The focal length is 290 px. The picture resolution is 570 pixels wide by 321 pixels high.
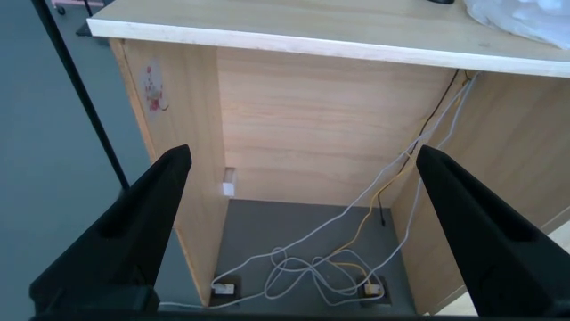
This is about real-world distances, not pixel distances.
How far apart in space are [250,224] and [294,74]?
2.181 feet

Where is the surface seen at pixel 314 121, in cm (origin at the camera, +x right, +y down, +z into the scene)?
(10.2, -15.3, 102.6)

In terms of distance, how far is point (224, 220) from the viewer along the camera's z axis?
4.104 ft

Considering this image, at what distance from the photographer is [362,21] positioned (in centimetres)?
34.0

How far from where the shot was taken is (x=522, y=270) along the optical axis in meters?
0.07

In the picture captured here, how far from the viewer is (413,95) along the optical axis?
0.95m

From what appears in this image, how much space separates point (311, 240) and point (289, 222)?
12.2 centimetres

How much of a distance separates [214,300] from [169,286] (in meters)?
0.16

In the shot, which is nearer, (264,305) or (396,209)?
(264,305)

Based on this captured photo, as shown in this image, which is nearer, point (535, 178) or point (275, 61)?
point (535, 178)

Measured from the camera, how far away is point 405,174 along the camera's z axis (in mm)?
1190

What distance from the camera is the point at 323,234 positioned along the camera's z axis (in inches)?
49.66

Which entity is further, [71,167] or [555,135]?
[71,167]

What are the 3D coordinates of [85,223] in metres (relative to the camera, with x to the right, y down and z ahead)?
(-0.791, 0.225, 1.164)

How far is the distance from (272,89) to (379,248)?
789 millimetres

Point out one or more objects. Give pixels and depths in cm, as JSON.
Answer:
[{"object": "bag", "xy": [526, 18], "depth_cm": 38.4}]

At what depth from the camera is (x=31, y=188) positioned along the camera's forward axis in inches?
48.53

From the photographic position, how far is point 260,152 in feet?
3.71
